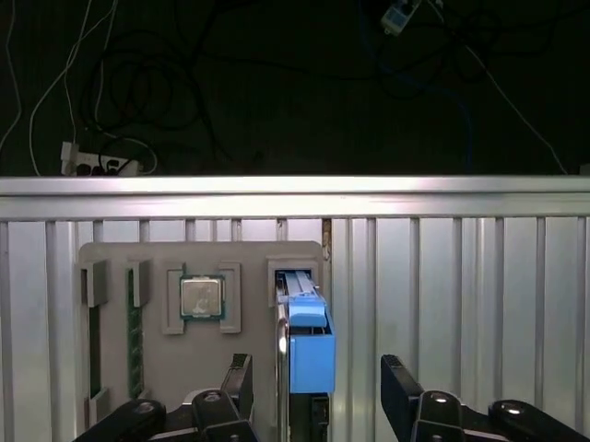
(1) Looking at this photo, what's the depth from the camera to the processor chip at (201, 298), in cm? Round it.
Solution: Around 30 centimetres.
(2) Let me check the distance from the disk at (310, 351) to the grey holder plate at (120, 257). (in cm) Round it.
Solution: Around 21 centimetres.
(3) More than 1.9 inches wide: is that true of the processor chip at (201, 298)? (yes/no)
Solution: No.
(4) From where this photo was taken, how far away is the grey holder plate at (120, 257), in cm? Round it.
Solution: Around 30 centimetres.
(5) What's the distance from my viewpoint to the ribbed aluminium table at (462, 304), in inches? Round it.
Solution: Around 13 inches.
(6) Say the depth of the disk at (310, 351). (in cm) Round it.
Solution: Around 16 centimetres.
